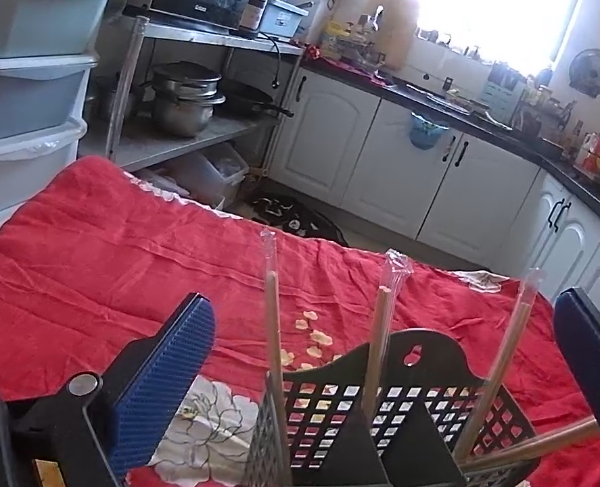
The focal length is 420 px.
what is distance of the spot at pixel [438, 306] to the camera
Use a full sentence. In camera coordinates, the spot at pixel [438, 306] has a depth of 0.57 meters.
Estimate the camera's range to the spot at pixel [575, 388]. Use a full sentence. The distance between the camera and the spot at pixel [575, 388] comes out to 0.45 meters.
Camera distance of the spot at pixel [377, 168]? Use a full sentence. From the viewpoint of this photo, the spot at pixel [377, 168] is 1.95 meters away.
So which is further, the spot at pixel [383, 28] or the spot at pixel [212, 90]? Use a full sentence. Of the spot at pixel [383, 28] and the spot at pixel [212, 90], the more remote from the camera is the spot at pixel [383, 28].
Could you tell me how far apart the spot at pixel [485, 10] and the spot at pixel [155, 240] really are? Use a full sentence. Measured point to point, the spot at pixel [485, 10] and the spot at pixel [155, 240] are 2.41 meters apart.
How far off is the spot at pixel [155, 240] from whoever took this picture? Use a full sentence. The distance from the camera to the spot at pixel [155, 240] is 0.50 meters.
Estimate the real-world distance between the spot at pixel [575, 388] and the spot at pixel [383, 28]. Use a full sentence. A straight line from the spot at pixel [575, 388] to the spot at pixel [383, 28] would be 2.20 meters long.
